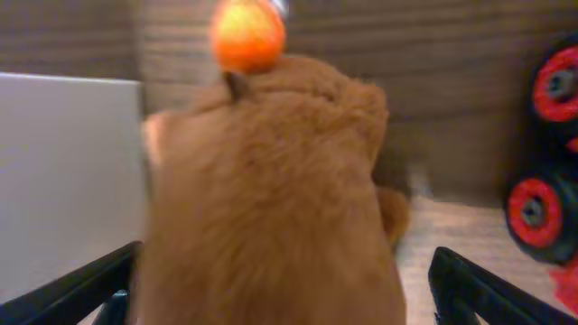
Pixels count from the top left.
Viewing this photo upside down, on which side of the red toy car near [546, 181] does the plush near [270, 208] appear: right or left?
right
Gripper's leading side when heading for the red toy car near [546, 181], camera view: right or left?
right
